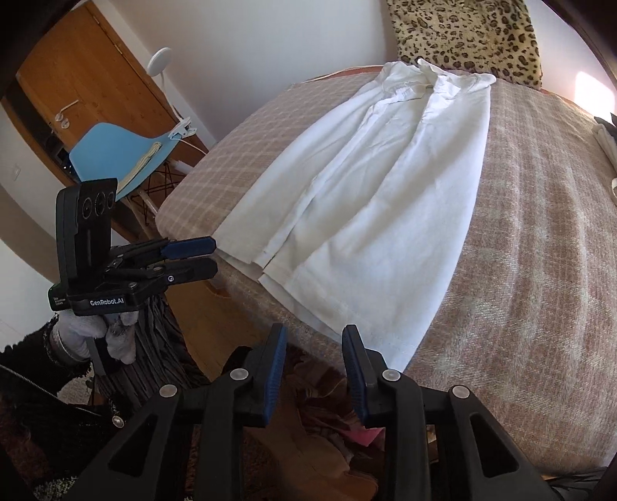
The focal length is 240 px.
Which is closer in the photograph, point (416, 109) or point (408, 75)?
point (416, 109)

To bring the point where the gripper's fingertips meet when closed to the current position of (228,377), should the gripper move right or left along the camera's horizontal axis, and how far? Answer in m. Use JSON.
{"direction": "left", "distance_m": 0.031}

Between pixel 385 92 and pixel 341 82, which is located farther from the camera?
pixel 341 82

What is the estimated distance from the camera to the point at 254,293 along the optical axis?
19.9 centimetres

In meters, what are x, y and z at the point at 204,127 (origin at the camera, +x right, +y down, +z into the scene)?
(-0.806, -1.055, 1.432)

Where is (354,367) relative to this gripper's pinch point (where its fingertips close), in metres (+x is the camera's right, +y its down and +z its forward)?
(0.016, 0.003, -0.043)

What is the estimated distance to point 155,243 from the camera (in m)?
0.215

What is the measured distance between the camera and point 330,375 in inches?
18.15

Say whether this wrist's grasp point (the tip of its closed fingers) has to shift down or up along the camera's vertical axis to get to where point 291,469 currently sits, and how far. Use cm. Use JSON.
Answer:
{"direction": "down", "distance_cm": 22.3}

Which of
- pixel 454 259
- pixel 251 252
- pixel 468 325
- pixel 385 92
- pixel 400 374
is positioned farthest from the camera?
pixel 385 92

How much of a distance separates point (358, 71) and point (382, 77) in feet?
0.629

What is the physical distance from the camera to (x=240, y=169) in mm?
363

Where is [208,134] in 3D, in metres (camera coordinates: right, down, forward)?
(-0.784, -1.016, 1.485)

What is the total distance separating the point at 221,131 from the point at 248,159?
140.9 centimetres

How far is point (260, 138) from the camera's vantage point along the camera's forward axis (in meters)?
0.408

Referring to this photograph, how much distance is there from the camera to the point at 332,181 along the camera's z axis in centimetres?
23.7

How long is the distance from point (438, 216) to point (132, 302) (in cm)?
23.5

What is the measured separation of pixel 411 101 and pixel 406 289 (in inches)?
12.07

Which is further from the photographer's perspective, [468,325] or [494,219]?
[494,219]

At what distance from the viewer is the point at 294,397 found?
0.431 metres

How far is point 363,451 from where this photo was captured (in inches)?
14.00

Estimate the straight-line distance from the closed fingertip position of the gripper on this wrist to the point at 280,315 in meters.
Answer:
0.056

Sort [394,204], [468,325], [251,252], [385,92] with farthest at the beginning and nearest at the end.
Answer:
[385,92] > [251,252] > [394,204] > [468,325]

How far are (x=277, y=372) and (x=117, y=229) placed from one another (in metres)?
1.780

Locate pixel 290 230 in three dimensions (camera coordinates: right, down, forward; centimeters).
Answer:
(-1.9, -3.4, 21.7)

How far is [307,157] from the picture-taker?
0.285 meters
